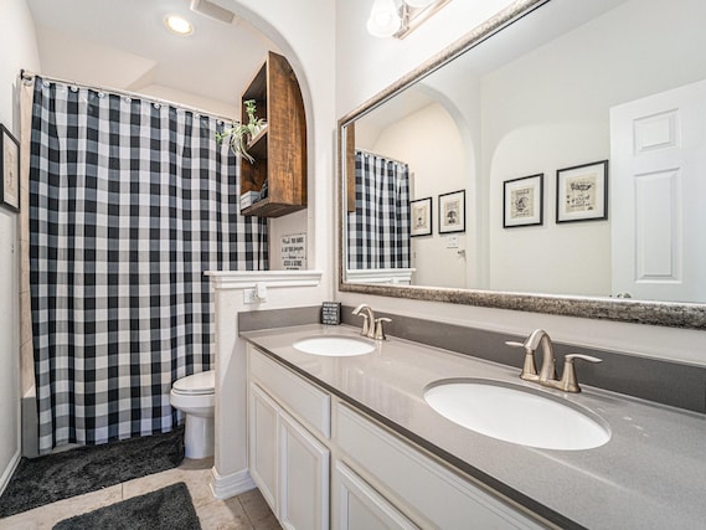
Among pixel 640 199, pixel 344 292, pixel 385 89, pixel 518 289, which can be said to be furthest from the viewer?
pixel 344 292

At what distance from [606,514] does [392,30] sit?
162cm

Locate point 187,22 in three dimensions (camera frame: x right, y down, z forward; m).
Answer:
(-1.02, -1.49, 2.05)

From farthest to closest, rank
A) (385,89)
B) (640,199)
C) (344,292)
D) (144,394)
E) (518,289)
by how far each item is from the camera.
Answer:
(144,394) > (344,292) > (385,89) > (518,289) > (640,199)

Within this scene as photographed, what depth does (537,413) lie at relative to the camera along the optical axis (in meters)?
0.84

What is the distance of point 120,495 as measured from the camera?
5.30 ft

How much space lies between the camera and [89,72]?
2.45m

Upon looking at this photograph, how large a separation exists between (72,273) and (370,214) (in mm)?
1836

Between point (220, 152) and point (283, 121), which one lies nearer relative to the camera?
point (283, 121)

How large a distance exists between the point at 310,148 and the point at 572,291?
1.47 metres

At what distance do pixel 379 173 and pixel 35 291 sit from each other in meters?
2.05

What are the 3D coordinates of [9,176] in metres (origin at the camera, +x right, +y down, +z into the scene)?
(-1.73, -0.44, 1.66)

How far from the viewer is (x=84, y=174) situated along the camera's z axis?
202 centimetres

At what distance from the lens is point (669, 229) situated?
0.76 m

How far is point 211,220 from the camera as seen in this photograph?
2408mm

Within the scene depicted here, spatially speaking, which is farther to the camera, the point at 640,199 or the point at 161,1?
the point at 161,1

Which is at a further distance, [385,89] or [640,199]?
[385,89]

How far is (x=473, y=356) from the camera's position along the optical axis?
114 cm

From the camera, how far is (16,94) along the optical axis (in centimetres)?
182

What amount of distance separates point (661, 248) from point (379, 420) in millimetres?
759

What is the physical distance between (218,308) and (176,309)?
35.6 inches

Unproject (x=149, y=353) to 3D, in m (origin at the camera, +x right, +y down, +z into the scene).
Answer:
(-1.34, 0.58, 2.18)

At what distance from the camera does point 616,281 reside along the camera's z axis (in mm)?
842
